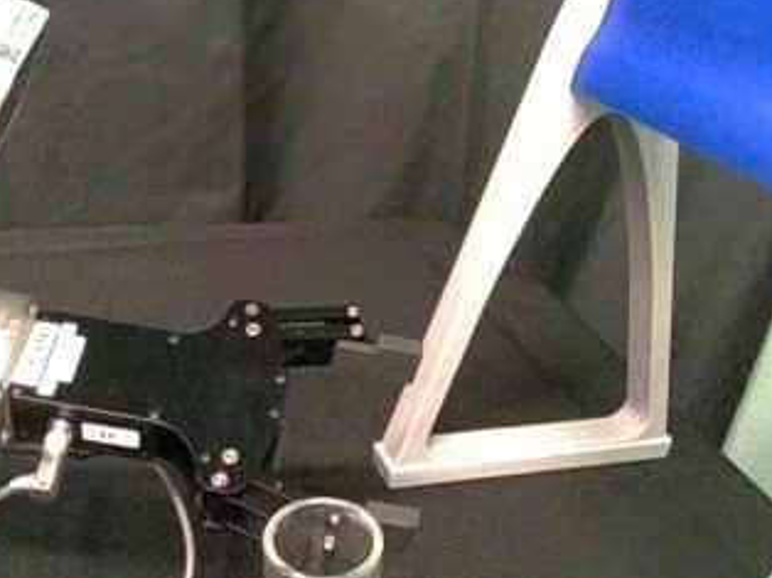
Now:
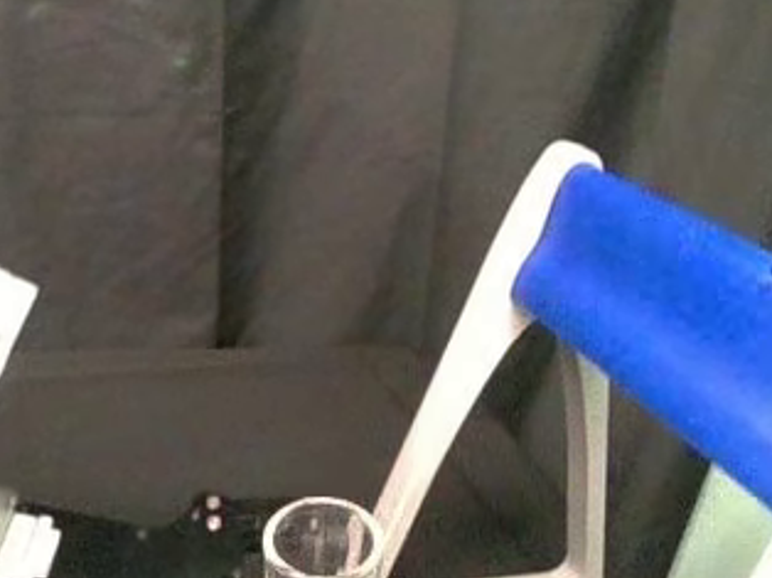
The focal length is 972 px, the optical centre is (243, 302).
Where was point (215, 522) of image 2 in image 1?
[254, 329]
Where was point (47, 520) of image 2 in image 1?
[71, 327]
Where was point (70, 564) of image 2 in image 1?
[97, 369]
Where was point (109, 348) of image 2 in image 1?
[132, 225]
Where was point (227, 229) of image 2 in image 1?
[252, 95]
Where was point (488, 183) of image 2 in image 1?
[527, 37]
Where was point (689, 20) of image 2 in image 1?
out of view
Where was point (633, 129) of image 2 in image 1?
out of view
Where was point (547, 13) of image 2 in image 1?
out of view
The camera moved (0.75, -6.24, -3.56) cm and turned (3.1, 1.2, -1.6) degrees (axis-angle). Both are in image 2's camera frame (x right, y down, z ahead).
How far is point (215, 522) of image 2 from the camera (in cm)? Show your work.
Same point in image 1: (254, 329)
Lens distortion: small
With the camera's turn undone = (254, 329) rotated by (-3.1, -1.2, 1.6) degrees = (232, 382)
Disparity in y = 382 - 522 = -140 px
Pixels from centre = 382 - 302 = 80 px
Depth = (focal length * move down - pixels from centre * move ahead) / disparity = (972 * (-6.24) - 80 * (-3.56)) / (-140) = (-6065.28 - (-284.8)) / (-140) = -5780.48 / (-140) = 41.3 cm
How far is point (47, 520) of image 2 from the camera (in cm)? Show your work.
Same point in image 1: (71, 327)
Lens distortion: small
With the camera's turn undone = (71, 327) rotated by (-3.1, -1.2, 1.6) degrees = (48, 375)
Disparity in y = 375 - 520 = -145 px
Pixels from centre = 375 - 302 = 73 px
Depth = (focal length * move down - pixels from centre * move ahead) / disparity = (972 * (-6.24) - 73 * (-3.56)) / (-145) = (-6065.28 - (-259.88)) / (-145) = -5805.4 / (-145) = 40.0 cm
